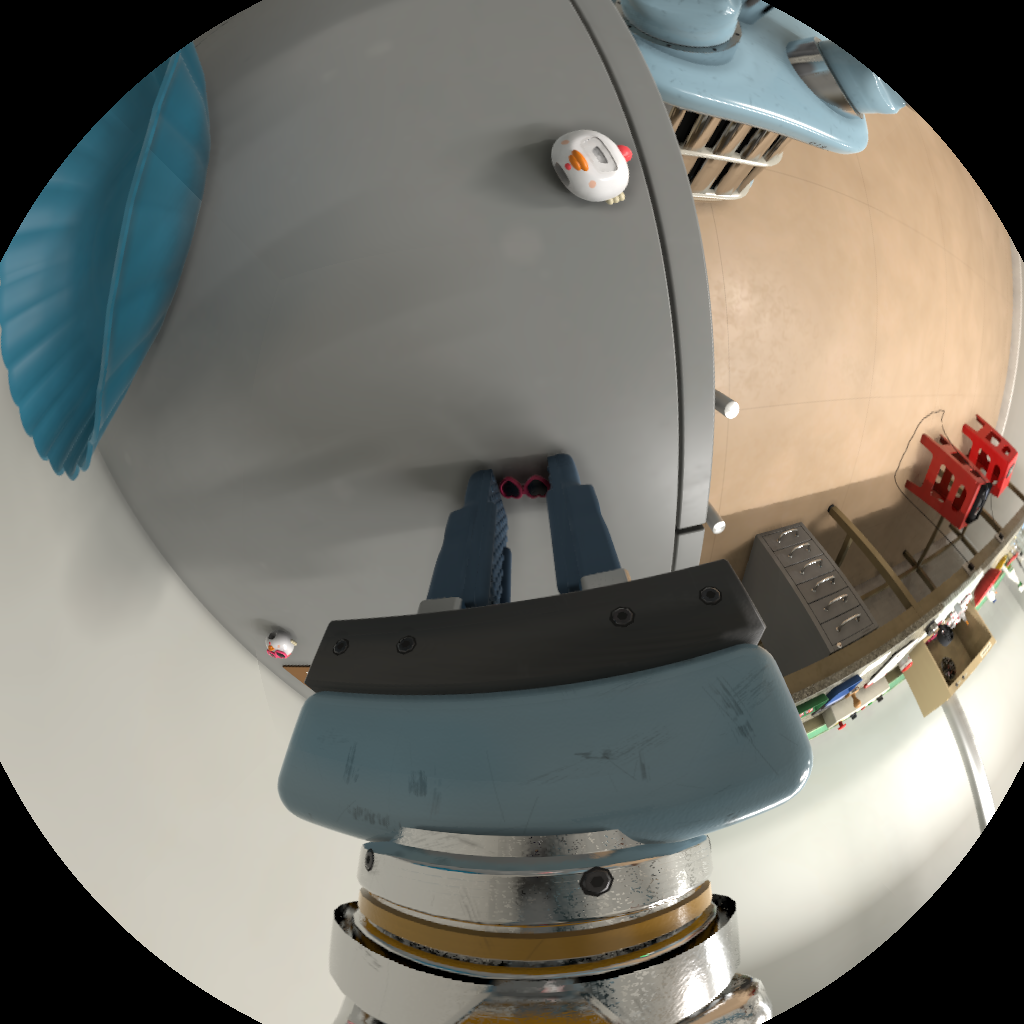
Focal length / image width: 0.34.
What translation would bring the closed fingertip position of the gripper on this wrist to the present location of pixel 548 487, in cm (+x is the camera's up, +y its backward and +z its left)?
(0.0, 1.2, -0.9)

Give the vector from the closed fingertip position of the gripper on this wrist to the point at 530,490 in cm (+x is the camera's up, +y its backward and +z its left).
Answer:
(-0.1, 0.9, -0.1)

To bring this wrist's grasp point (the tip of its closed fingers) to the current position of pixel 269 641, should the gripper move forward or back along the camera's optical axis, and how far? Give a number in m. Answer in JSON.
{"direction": "forward", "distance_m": 0.065}

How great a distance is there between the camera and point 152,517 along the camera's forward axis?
167 millimetres

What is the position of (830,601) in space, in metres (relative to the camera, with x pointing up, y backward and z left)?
(-0.324, -0.832, -1.153)

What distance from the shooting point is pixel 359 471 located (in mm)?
148

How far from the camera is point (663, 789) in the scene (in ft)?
0.103

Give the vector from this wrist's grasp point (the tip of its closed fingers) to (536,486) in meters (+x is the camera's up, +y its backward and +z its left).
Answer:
(0.000, 0.011, -0.004)

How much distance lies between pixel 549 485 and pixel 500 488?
2.2 cm

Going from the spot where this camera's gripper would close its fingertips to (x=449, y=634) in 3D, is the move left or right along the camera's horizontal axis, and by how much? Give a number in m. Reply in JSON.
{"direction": "left", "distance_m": 0.019}

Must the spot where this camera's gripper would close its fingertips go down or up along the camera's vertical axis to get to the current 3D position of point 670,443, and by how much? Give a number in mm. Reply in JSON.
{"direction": "up", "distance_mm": 20}

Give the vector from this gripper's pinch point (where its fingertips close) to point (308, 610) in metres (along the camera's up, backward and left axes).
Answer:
(-0.082, -0.061, 0.156)

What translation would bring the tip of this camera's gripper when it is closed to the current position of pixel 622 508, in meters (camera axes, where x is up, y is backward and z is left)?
(-0.008, -0.006, -0.047)

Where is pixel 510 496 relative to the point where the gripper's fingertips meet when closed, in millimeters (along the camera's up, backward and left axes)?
(-3, 4, 7)

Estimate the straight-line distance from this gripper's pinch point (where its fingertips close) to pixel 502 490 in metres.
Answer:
0.011

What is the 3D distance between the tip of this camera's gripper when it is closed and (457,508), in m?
0.034

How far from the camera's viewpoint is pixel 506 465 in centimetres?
14.7

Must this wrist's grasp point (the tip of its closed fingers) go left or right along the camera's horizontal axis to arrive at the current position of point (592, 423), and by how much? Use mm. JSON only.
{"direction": "right", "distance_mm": 27}
